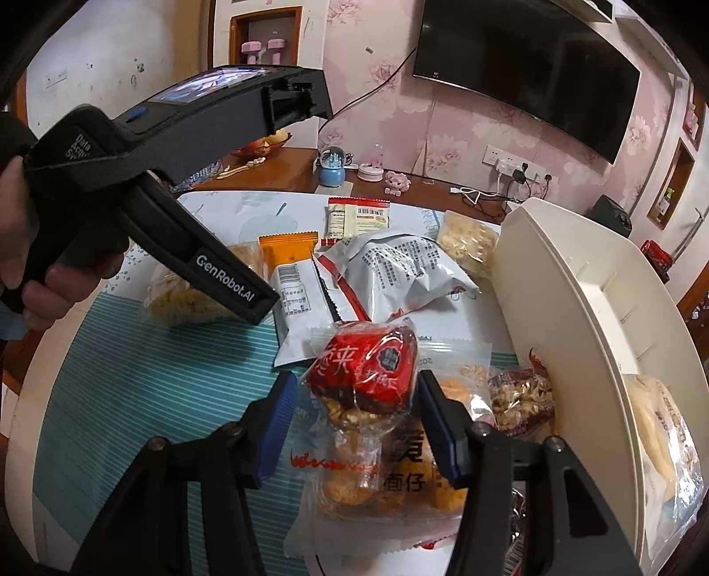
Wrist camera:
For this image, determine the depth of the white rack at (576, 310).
11.9 cm.

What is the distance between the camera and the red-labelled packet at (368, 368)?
11.3 cm.

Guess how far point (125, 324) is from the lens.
17.9 cm.

